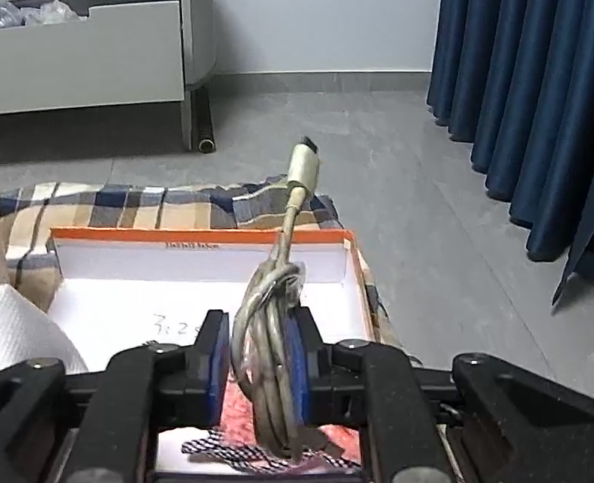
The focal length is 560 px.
Check whether the distance from the camera to point x=167, y=64 exceeds 0.5 meters. Reply YES or NO.
YES

Which object has the greater depth, point x=132, y=126 or point x=516, y=220?
Point x=132, y=126

What is the distance between the camera and point x=207, y=269? A rough figure will do.
0.42 meters

Check which of point x=393, y=263 and point x=225, y=237 is farther from the camera.
Point x=393, y=263

the depth at point x=142, y=34? A rough figure will do.
1.12 meters

How far is point x=393, y=263 away from point x=167, y=64? A rough figure will do.
0.65 meters

How far is it from point x=132, y=126 over to point x=516, y=220? A rough figure will do.
1.06 meters

